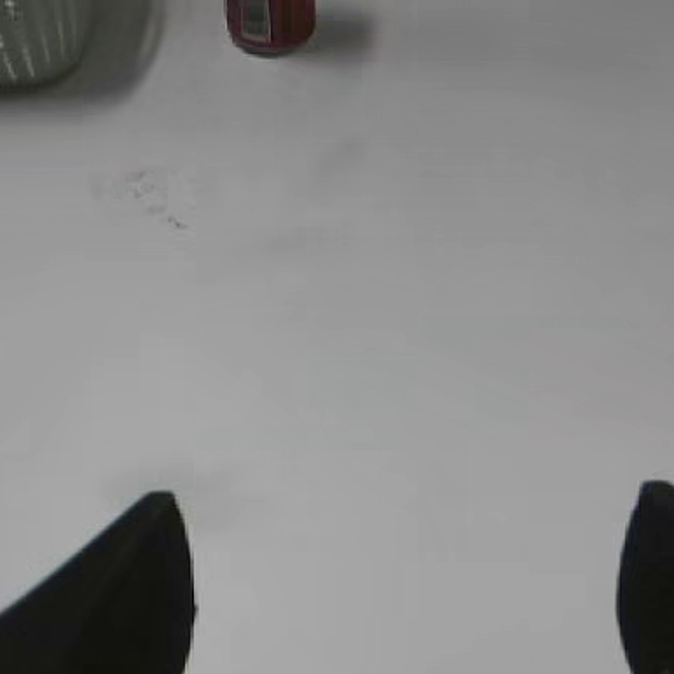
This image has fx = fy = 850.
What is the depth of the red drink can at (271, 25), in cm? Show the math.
Real size ~ 5.2 cm
Edges: (227, 25), (315, 25)
Size in pixels = 315 - 227 = 88 px
Depth = focal length * real size / size in pixels = 850 * 5.2 / 88 = 50.2 cm
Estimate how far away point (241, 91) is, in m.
0.507
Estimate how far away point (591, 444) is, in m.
0.381
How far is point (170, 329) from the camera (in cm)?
40.2
